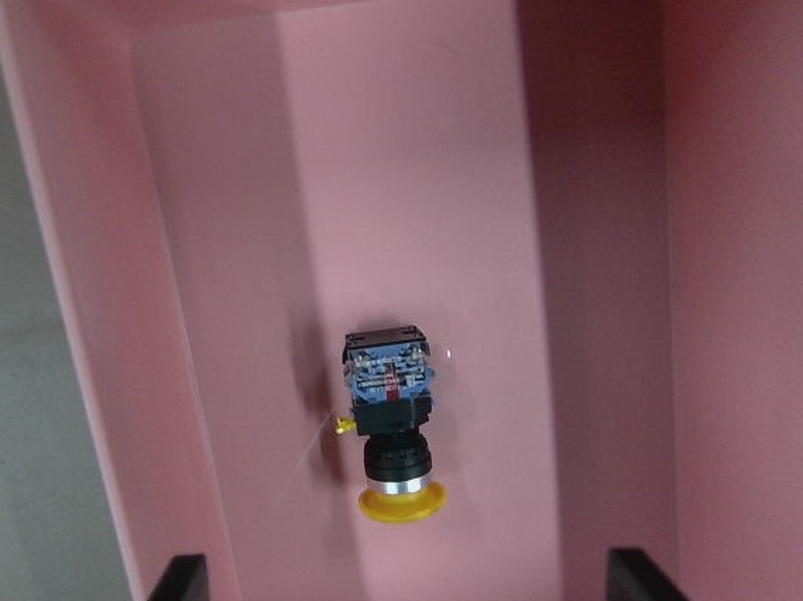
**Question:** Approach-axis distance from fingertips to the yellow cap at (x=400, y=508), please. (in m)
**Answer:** 0.108

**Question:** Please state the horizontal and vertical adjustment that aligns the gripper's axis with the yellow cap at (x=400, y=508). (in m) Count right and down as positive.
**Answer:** 0.006, 0.027

